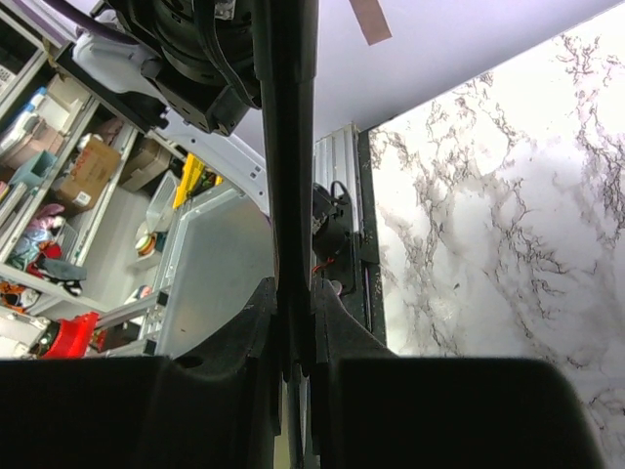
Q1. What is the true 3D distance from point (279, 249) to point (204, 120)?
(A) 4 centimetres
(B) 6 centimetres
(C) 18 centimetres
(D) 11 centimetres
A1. C

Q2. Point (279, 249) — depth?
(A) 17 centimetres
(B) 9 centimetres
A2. B

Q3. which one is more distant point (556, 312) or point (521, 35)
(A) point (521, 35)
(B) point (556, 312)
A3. A

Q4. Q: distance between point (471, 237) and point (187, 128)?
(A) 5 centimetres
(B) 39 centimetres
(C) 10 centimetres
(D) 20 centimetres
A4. B

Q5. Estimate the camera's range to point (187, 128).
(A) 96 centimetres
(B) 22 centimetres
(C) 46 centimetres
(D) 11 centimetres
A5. C

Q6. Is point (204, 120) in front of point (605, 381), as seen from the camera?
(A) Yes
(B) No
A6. A

